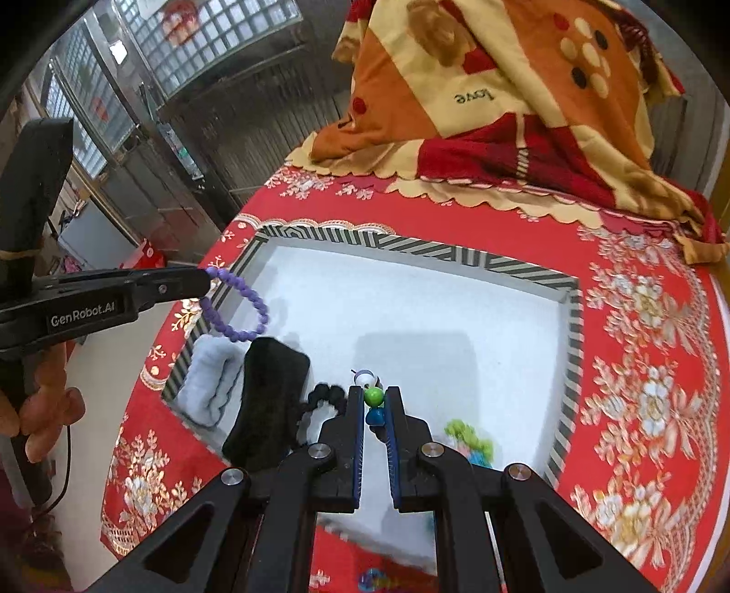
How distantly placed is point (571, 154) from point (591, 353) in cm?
27.5

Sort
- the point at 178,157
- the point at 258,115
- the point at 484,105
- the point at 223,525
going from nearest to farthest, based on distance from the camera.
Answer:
the point at 223,525 → the point at 484,105 → the point at 258,115 → the point at 178,157

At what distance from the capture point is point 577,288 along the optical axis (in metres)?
0.172

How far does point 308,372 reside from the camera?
9.15 inches

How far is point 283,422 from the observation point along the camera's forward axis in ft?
0.617

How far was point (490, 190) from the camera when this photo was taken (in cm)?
29.0

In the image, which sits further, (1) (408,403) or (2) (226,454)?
(1) (408,403)

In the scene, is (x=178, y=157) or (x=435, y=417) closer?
(x=435, y=417)

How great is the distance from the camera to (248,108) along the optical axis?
1.916 feet

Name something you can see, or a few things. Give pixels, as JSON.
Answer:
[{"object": "multicoloured bead bracelet", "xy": [373, 402]}]

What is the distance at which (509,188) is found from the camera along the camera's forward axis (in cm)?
28.6

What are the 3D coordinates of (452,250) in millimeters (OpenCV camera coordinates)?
(70, -61, 220)

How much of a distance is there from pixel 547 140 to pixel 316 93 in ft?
1.771

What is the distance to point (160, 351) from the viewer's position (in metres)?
0.288

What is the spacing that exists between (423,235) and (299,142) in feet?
2.076

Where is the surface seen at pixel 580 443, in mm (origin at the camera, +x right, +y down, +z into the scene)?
(160, 90, 153)

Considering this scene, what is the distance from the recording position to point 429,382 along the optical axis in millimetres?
205

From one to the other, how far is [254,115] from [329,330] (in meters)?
0.773
